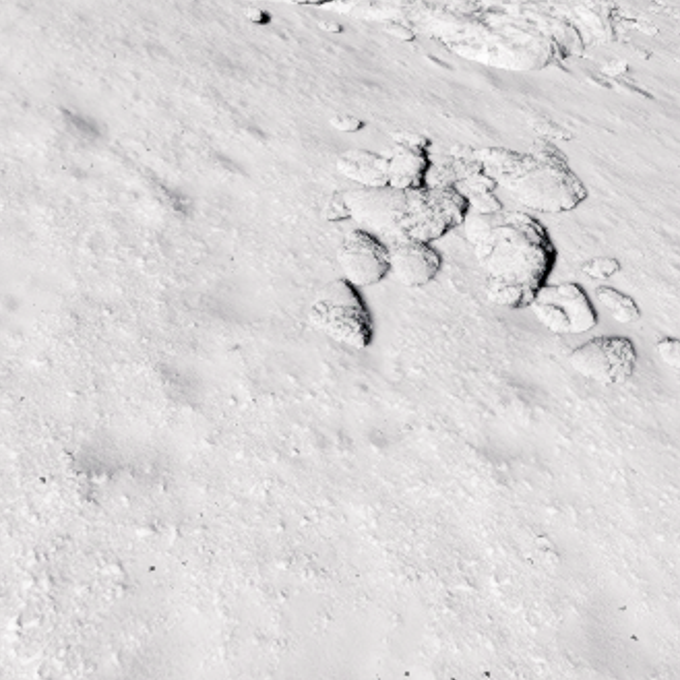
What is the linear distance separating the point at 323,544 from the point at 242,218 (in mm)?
4949

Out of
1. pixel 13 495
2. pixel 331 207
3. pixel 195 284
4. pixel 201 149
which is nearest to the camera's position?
pixel 13 495

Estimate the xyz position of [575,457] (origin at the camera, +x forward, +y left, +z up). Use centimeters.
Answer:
(803, -292, -143)

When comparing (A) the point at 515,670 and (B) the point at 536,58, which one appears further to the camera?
(B) the point at 536,58

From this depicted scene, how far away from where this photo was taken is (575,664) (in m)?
6.61

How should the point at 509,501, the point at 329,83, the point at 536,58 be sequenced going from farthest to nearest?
the point at 536,58 → the point at 329,83 → the point at 509,501

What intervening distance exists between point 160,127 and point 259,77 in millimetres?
2667

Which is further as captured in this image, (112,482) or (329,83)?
(329,83)

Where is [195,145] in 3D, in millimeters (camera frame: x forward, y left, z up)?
(10980, 2263, 3200)

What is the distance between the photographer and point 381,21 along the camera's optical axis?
15.8 metres

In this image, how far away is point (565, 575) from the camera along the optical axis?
7107mm

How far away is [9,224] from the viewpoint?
9.26m

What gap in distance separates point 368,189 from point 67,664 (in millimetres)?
7023

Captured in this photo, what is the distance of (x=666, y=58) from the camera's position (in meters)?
18.6

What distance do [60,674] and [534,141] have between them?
36.7 ft

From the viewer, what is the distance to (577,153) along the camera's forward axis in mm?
12929

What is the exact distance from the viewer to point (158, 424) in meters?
7.72

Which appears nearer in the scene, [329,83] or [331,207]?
[331,207]

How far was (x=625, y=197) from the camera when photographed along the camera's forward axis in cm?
1204

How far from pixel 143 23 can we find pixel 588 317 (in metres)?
10.5

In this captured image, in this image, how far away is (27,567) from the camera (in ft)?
22.1

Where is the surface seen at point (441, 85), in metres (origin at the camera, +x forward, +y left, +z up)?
(14.02, -2.26, 5.71)

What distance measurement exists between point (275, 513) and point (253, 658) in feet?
4.20
